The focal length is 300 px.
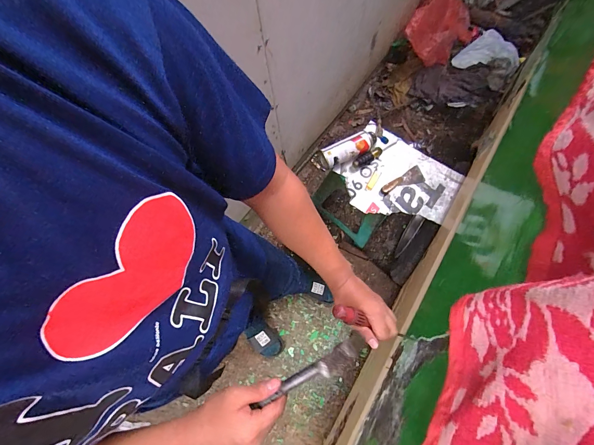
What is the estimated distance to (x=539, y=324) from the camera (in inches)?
9.51

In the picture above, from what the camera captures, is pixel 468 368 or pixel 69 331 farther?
pixel 468 368

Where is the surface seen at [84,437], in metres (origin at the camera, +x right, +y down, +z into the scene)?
(-0.182, 0.183, 0.253)

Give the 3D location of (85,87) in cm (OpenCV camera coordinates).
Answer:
(-12.1, -7.7, 17.0)

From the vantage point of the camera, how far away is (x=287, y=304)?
4.272 ft

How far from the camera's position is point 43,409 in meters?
0.20

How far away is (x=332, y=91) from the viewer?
1207 millimetres

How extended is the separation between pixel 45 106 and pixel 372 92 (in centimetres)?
152.0

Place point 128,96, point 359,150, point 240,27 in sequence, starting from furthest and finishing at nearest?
point 359,150 > point 240,27 > point 128,96

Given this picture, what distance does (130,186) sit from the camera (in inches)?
7.83

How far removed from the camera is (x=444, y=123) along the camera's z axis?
139.8 cm

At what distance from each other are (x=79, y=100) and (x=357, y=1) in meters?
1.04

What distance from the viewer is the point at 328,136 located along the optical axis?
4.900ft

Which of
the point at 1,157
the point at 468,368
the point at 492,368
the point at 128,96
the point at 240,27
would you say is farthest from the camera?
the point at 240,27

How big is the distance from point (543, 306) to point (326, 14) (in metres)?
0.94

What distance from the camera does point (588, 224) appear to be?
0.31 m

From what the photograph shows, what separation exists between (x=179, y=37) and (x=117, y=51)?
0.176ft

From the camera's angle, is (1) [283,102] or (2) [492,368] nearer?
(2) [492,368]

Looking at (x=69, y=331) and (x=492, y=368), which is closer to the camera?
(x=69, y=331)

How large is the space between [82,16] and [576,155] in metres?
0.47

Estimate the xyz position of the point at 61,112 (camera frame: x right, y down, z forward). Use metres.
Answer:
(-0.128, -0.060, 0.161)

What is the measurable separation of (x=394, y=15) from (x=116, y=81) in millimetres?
1418

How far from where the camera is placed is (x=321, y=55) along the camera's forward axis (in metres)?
1.00
